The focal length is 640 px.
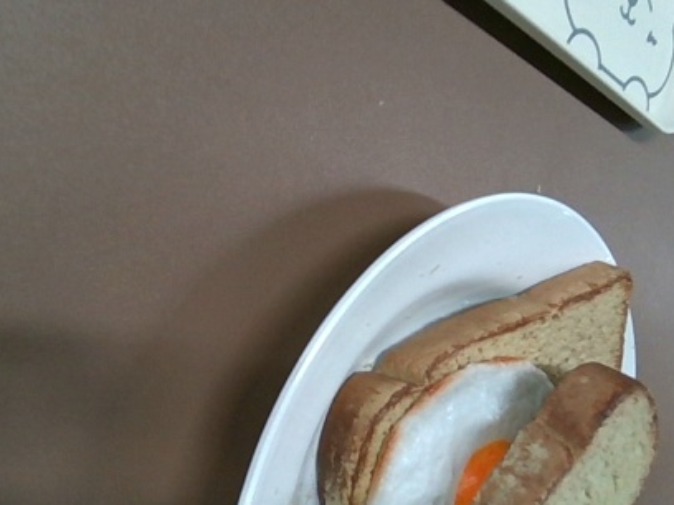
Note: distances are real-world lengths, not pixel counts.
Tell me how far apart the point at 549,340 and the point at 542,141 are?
92 millimetres

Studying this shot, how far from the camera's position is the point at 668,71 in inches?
13.41

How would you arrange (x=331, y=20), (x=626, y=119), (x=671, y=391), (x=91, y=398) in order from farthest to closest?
(x=671, y=391)
(x=626, y=119)
(x=331, y=20)
(x=91, y=398)

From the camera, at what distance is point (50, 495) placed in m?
0.156

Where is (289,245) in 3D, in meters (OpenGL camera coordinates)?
(-0.015, 0.002, -0.198)

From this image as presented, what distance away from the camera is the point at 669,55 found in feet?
1.112

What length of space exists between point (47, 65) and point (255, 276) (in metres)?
0.078

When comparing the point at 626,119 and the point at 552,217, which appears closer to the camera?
the point at 552,217

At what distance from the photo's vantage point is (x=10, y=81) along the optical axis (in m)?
0.141

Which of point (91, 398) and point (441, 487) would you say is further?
point (441, 487)

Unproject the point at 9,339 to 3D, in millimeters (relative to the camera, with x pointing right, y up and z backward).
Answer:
(-77, -20, -146)

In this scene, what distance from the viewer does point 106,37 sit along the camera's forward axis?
0.504 feet

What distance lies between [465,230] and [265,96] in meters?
0.073

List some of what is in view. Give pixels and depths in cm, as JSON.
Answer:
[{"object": "plate", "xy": [286, 489], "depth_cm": 17.6}, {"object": "fried egg", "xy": [451, 464], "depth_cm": 20.7}]

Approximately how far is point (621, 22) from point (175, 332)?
0.829 ft

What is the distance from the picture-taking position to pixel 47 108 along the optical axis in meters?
0.147

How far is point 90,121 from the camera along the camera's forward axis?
153 mm

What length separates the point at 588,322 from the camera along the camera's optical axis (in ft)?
0.798
